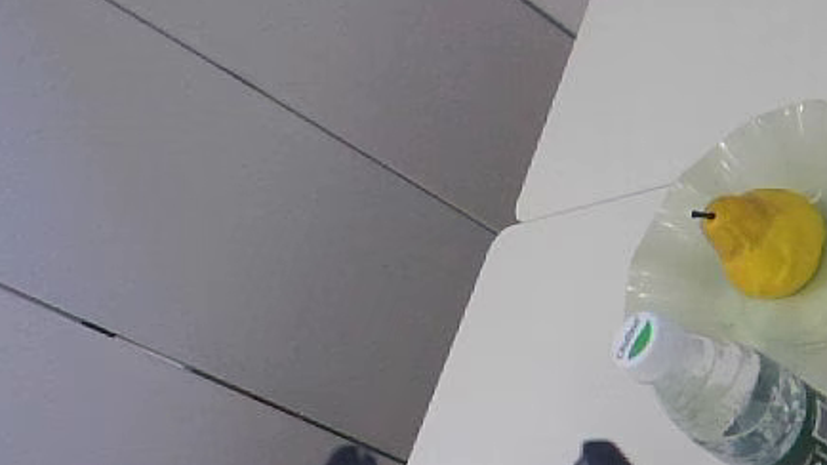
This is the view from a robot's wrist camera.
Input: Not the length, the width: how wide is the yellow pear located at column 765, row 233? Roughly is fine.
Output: 7 centimetres
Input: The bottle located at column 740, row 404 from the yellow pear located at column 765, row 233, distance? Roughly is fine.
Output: 18 centimetres
